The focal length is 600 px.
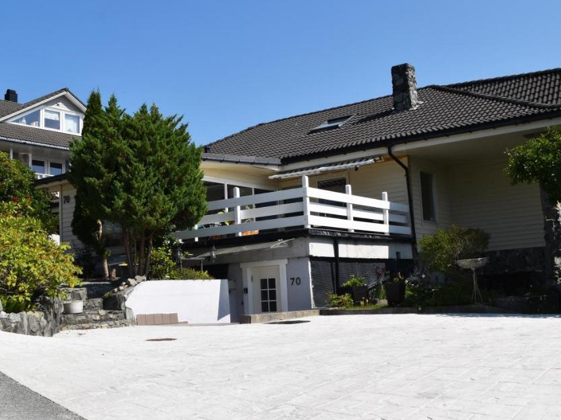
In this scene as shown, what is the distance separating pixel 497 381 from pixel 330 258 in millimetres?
10216

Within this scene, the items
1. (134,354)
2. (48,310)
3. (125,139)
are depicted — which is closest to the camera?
(134,354)

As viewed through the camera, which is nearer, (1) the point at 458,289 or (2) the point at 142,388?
(2) the point at 142,388

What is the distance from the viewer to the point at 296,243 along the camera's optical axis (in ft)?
48.9

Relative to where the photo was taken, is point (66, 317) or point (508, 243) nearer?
point (66, 317)

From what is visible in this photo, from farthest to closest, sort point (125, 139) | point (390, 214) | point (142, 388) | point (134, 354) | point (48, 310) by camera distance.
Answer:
point (390, 214) → point (125, 139) → point (48, 310) → point (134, 354) → point (142, 388)

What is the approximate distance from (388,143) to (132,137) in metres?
8.19

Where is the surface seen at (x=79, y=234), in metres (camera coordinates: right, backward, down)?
(-5.71, -17.28, 0.71)

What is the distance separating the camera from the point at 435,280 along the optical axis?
16.8 meters

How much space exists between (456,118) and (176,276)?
9.89 meters

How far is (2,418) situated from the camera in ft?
14.9

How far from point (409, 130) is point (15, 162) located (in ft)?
51.9

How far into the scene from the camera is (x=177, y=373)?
21.3ft

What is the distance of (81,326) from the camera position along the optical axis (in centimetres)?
1154

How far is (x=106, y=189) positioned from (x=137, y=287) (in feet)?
7.32

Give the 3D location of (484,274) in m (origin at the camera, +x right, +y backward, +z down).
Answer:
(6.25, -18.11, 1.99)

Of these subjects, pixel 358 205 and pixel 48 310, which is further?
pixel 358 205

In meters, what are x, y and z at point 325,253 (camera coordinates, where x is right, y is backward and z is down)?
(1.15, -15.28, 1.12)

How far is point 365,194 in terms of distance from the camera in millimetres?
19733

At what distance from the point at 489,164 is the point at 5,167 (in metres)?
18.0

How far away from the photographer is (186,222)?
47.2 feet

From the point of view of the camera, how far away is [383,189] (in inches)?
759

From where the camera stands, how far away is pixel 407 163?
18924 mm
